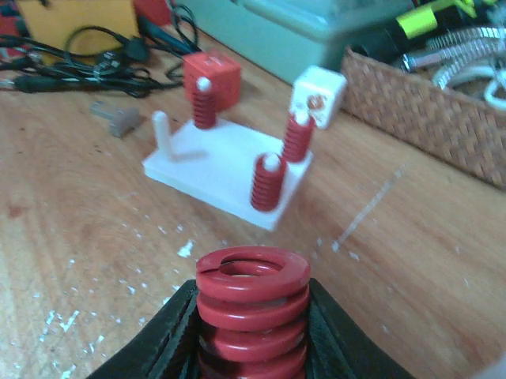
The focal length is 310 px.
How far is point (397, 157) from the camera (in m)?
0.40
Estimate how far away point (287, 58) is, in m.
0.47
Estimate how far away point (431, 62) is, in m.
0.38
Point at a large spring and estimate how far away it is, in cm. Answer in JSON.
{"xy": [301, 122], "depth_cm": 31.7}
